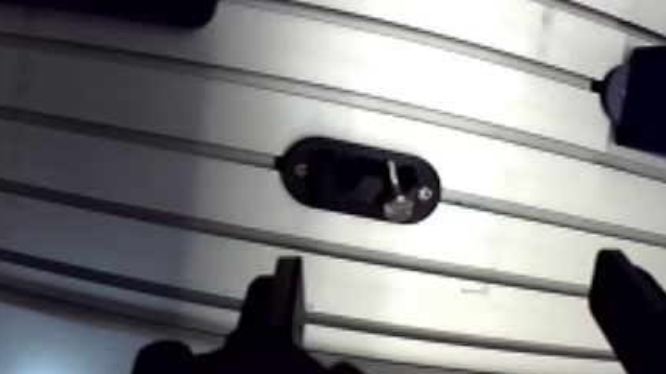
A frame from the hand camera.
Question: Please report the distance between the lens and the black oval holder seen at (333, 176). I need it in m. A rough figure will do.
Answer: ~0.37 m

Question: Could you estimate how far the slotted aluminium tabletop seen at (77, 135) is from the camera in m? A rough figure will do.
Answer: ~0.37 m

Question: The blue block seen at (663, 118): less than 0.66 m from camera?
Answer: yes

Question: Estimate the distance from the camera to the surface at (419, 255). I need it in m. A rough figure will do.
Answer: ~0.40 m

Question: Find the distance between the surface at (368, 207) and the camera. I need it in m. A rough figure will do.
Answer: ~0.38 m

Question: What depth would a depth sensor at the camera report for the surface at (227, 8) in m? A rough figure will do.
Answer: ~0.37 m

